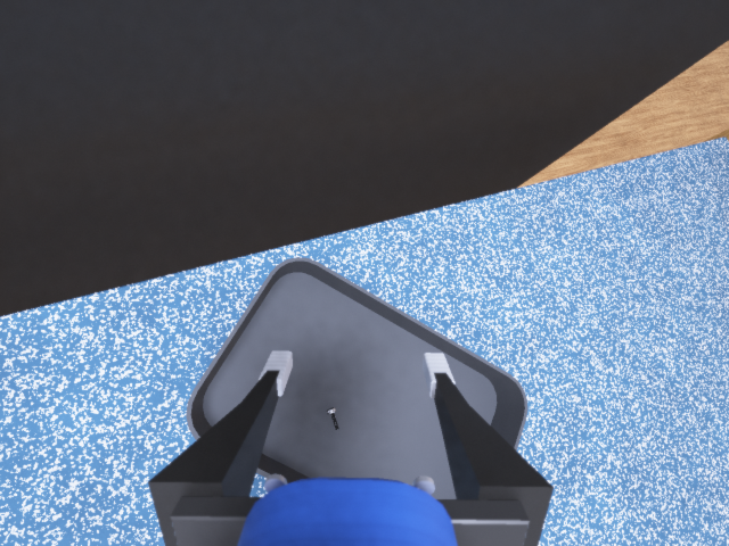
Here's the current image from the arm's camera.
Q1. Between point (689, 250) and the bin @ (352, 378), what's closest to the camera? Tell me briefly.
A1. Should be the bin @ (352, 378).

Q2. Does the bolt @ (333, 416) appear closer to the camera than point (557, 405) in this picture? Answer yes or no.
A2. yes

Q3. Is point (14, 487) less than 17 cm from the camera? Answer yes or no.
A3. no

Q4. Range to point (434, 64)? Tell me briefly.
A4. Approximately 41.7 cm.

